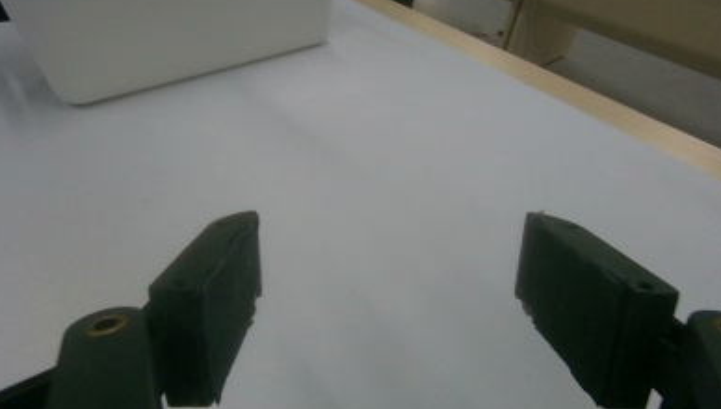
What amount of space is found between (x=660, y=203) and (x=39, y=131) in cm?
45.6

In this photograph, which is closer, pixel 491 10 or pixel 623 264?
pixel 623 264

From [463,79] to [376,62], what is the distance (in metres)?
0.090

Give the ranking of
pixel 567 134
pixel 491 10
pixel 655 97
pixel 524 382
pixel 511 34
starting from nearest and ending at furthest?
1. pixel 524 382
2. pixel 567 134
3. pixel 511 34
4. pixel 655 97
5. pixel 491 10

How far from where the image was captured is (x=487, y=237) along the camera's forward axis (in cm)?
25.5

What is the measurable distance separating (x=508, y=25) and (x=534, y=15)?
12.1cm

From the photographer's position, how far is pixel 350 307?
8.36 inches

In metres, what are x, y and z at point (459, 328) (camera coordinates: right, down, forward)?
(0.051, 0.064, 0.208)

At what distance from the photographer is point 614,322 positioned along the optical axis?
0.071m

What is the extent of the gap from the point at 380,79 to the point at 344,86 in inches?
1.51

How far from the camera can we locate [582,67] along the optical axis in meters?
2.069

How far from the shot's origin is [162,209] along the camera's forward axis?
25.1 centimetres

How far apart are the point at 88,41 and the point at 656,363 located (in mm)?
370

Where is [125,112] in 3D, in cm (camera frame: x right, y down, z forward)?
(-19.0, -7.4, 32.1)

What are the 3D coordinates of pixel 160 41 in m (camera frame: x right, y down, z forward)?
(-0.163, -0.133, 0.326)

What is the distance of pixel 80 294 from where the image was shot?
0.205 metres

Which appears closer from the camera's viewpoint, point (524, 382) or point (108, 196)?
point (524, 382)

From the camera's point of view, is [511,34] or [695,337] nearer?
[695,337]

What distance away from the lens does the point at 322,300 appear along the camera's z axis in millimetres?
214

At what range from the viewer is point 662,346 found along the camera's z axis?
0.228ft

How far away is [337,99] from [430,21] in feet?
0.972

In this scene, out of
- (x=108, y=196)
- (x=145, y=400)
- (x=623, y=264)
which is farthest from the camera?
(x=108, y=196)

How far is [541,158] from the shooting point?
0.319 m
